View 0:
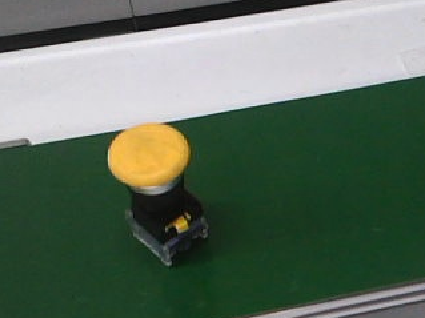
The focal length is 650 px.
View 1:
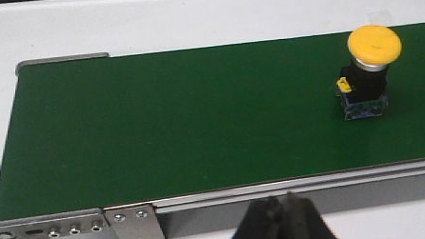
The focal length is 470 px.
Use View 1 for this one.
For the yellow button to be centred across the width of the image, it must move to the left.
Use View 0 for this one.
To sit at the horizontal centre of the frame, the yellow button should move right.
